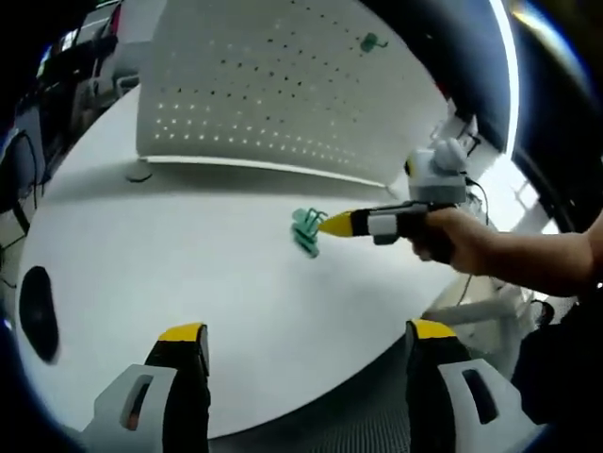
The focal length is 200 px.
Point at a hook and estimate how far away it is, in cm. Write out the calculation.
Location: (306, 229)
Edges: (291, 228), (317, 234)
Apparent size = √((317 − 291)² + (234 − 228)²) = 27 px
Physical size ≈ 4.2 cm
Depth = focal length × physical size / apparent size = 200 × 4.2 / 27 = 31.1 cm
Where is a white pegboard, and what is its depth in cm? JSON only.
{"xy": [273, 85], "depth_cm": 25.0}
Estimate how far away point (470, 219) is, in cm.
16.1
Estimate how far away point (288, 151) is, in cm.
37.4
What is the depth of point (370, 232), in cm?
21.6
